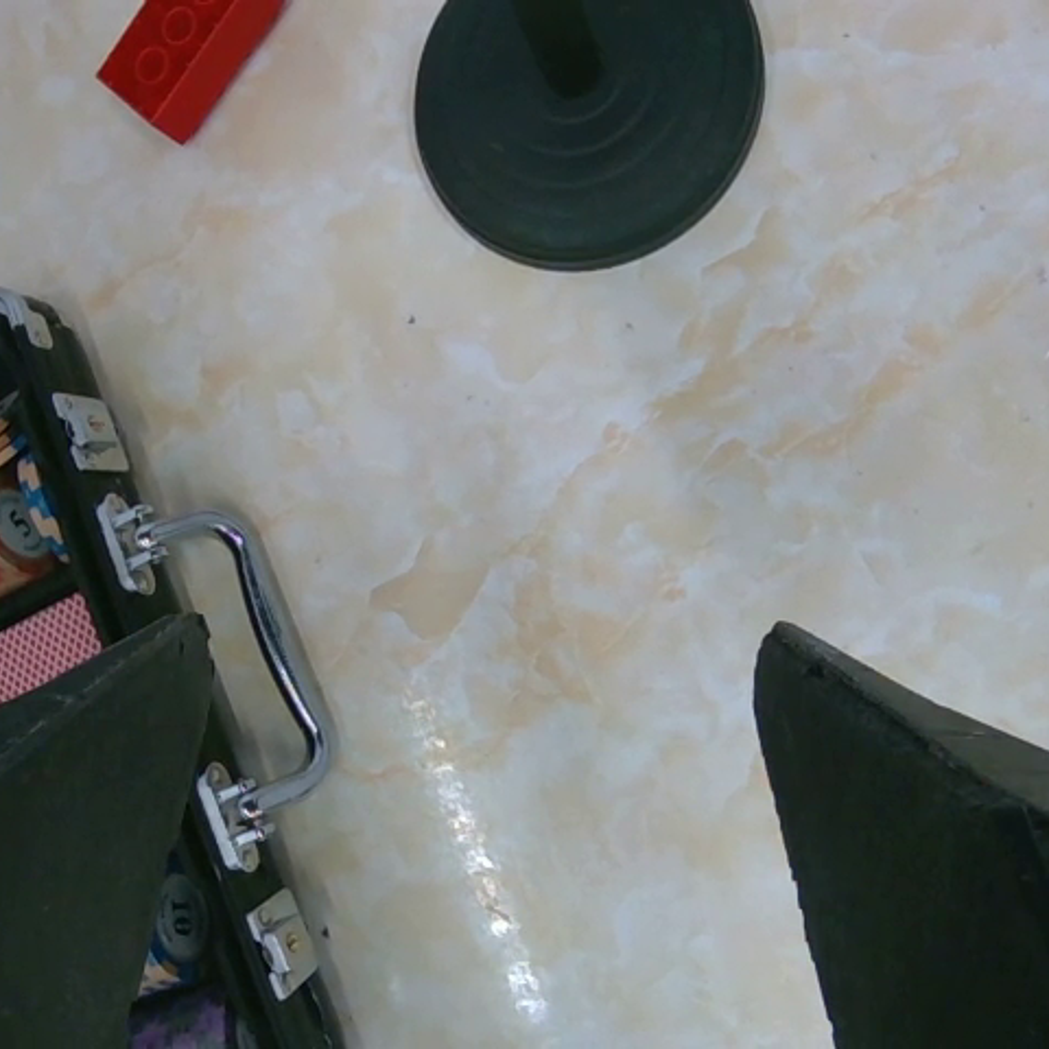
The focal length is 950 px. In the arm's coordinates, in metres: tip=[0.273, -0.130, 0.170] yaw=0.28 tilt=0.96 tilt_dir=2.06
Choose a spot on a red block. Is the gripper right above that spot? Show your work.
Red block: at (189, 42)
Going straight down, the gripper lands at: (615, 615)
Offset right in the image ≈ -0.140 m
Offset up in the image ≈ 0.195 m
Image right, in the arm's axes = (cos(yaw), sin(yaw)) = (cos(0.28), sin(0.28)) = (0.961, 0.276)
Image up, in the arm's axes = (-sin(yaw), cos(yaw)) = (-0.276, 0.961)
Move = offset right × image right + offset up × image up = -0.140 × (0.961, 0.276) + 0.195 × (-0.276, 0.961) = (-0.188, 0.149) m
Target = tip + move = (0.273, -0.130) + (-0.188, 0.149) = (0.085, 0.019) m
Length of the move = √((-0.188)² + 0.149²) = 0.240 m
Lined up (within 0.02 m)? 0.240 ≥ 0.02, so no
